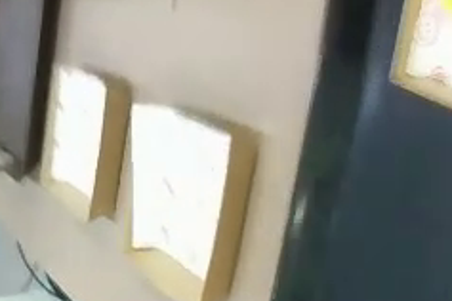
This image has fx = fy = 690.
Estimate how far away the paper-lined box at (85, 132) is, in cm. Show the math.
Real size ≈ 15.2 cm
Edge pixels: (76, 215), (93, 73)
Size in the image = √((93 - 76)² + (215 - 73)²) = 143 px
Distance = focal length × real size / size in the image = 690 × 15.2 / 143 = 73.3 cm
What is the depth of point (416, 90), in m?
0.328
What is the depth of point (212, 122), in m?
0.545
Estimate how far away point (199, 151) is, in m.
0.526
